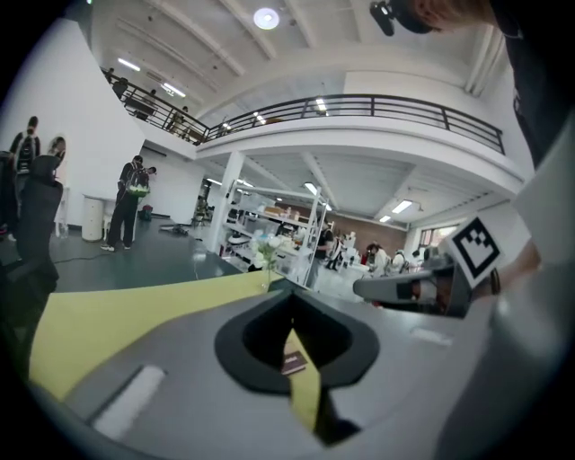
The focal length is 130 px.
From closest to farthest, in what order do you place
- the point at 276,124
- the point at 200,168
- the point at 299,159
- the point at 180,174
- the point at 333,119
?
the point at 333,119 < the point at 276,124 < the point at 299,159 < the point at 180,174 < the point at 200,168

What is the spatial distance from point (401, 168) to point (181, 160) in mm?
6482

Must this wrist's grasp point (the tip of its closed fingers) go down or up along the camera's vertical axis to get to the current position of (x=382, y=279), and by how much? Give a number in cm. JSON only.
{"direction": "down", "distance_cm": 2.5}

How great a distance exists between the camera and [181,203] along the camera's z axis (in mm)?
4406

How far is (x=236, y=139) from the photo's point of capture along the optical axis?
262.6 cm

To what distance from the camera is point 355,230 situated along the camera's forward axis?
20.480 feet

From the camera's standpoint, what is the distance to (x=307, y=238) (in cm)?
182.2

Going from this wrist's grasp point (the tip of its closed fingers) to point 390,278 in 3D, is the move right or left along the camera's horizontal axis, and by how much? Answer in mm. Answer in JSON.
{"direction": "right", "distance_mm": 127}

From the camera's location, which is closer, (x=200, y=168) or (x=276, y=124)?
(x=276, y=124)

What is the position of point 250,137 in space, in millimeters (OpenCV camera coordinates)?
(-803, -1766, 2425)

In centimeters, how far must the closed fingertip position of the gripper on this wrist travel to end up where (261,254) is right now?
50.5

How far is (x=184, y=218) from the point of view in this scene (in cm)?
468.1

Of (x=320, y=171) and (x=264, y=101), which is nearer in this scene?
(x=320, y=171)

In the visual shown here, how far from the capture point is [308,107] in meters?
2.36

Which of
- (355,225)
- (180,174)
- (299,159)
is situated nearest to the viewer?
(299,159)

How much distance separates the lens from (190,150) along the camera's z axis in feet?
11.24

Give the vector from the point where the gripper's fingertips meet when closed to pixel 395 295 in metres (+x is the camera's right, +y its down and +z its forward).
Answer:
(0.128, 0.039, 0.025)

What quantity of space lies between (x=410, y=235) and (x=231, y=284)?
7.61 metres

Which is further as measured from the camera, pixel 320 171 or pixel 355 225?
pixel 355 225

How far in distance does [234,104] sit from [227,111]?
2.525ft

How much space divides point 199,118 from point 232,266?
6.79 meters

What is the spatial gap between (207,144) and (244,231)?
296.9 cm

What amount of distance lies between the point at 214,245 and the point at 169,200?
131.61 inches

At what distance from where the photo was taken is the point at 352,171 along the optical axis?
2842 mm

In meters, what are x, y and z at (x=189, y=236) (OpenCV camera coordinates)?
(-2.727, 0.367, 3.163)

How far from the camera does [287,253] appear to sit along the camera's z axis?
74.88 inches

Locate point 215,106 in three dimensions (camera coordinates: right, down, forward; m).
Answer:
(-2.939, -4.629, 3.917)
